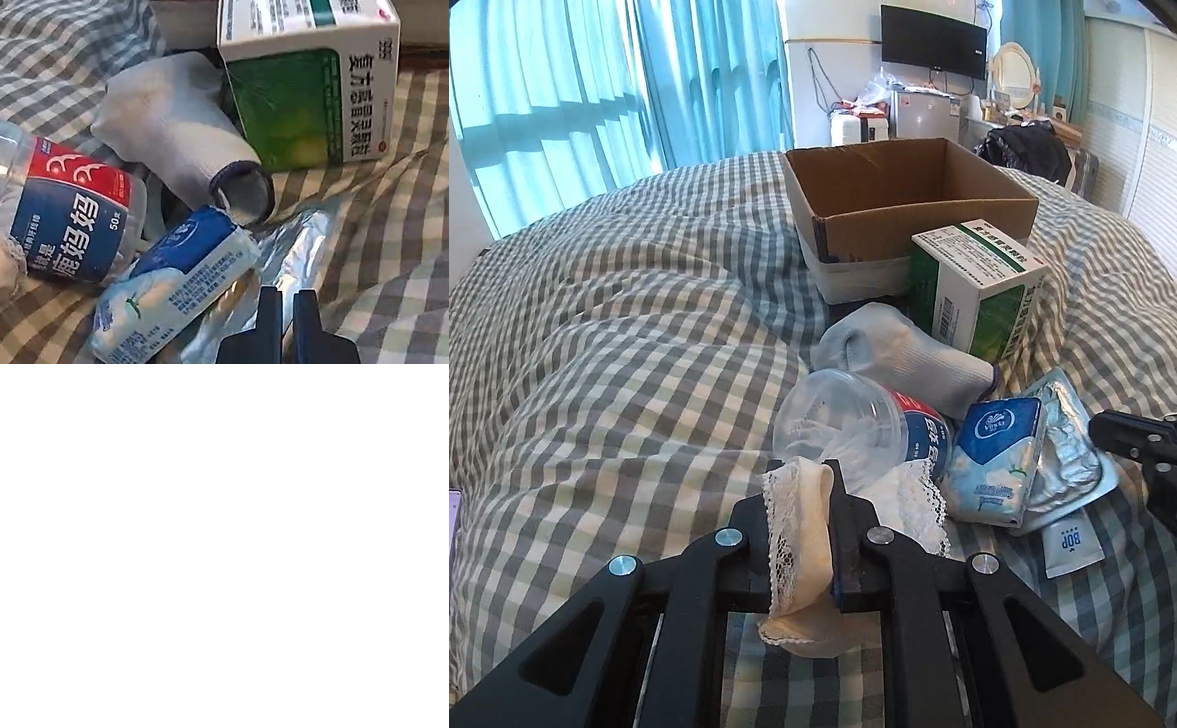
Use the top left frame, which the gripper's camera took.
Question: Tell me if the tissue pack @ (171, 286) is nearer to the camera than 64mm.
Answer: No

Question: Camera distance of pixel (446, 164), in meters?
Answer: 0.206m

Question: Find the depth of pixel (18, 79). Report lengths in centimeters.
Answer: 27.0cm

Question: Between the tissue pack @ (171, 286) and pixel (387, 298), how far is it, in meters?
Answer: 0.083m

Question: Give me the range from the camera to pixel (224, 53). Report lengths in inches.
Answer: 6.8in

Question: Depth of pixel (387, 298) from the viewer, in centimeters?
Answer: 15.0cm

